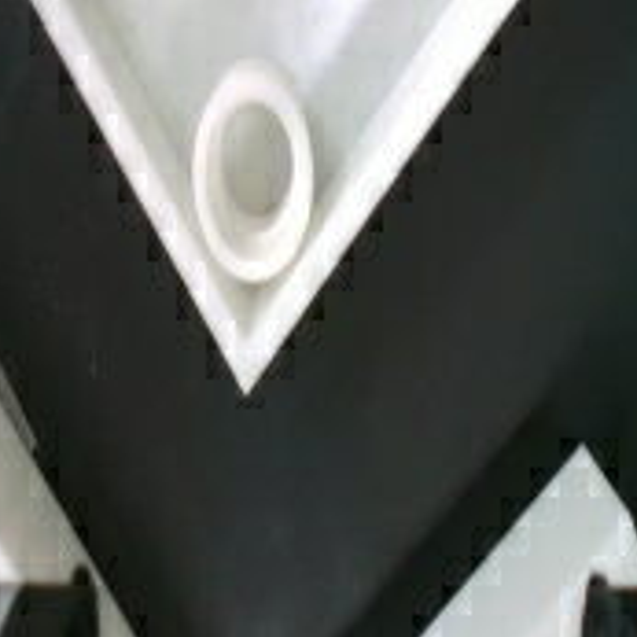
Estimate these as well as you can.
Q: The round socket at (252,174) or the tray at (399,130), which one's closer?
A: tray
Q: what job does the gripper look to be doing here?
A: Probably picking or placing a white ring
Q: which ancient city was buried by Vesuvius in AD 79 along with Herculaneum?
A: Pompeii
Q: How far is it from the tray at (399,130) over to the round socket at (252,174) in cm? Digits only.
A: 5.0
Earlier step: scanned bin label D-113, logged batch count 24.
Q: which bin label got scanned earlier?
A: The scanned bin label was D-113.
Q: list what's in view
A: A white tray with a white ring in it, a dark surface, pale flat-looking pieces at the lower corners, and dark gripper tips.
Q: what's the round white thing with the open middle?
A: A white ring-shaped part
